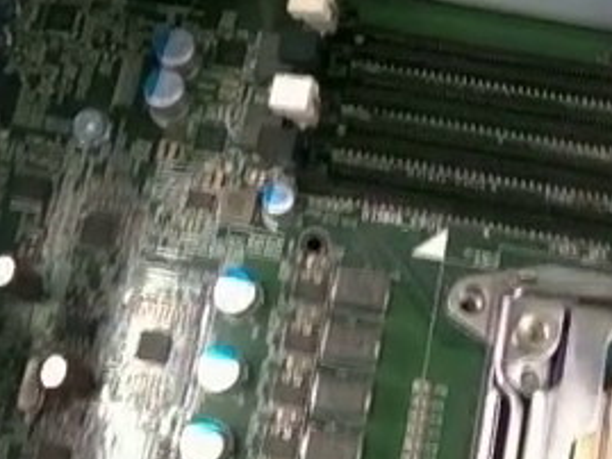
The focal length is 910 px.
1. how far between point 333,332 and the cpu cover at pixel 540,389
Roughly 4.0 cm.
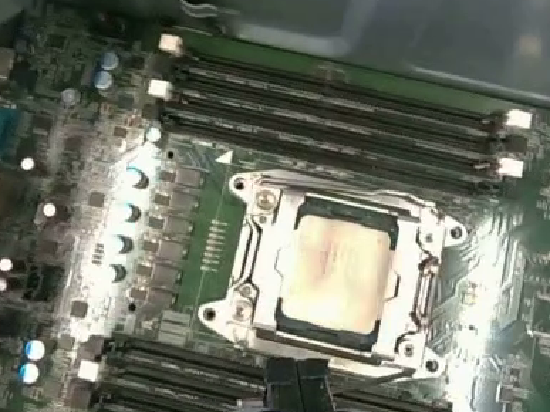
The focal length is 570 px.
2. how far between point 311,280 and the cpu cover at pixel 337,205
Roughly 3.3 cm.
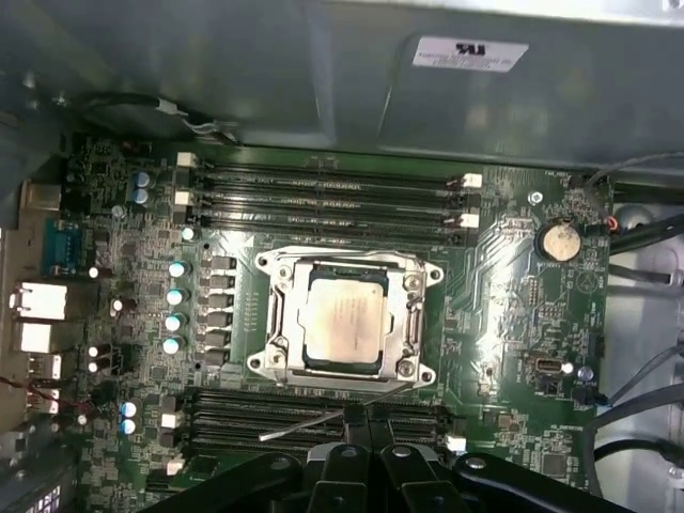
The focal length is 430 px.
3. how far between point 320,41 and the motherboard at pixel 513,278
Roughly 16.6 cm.
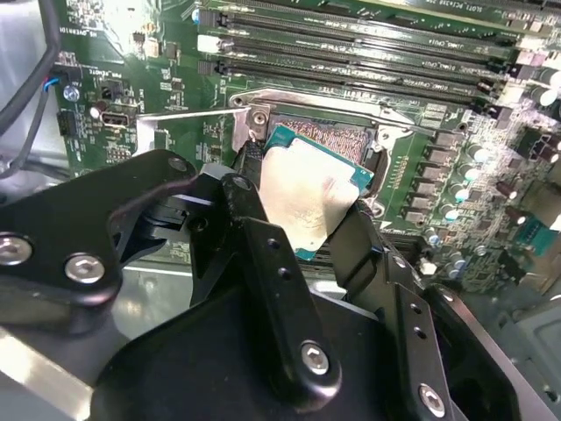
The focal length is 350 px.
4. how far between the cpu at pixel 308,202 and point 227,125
Roughly 7.6 cm.
